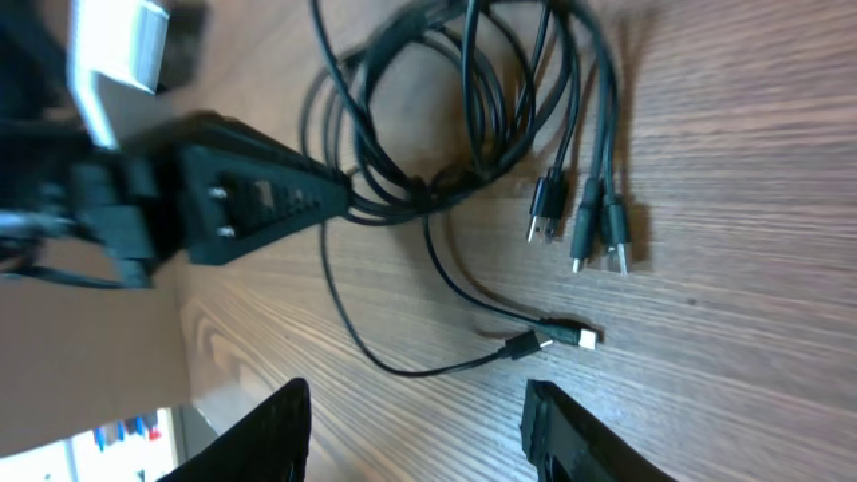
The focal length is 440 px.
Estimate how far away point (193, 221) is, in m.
0.209
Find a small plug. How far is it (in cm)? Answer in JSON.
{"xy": [552, 188], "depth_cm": 19.2}
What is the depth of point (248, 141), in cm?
21.8
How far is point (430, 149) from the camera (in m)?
0.258
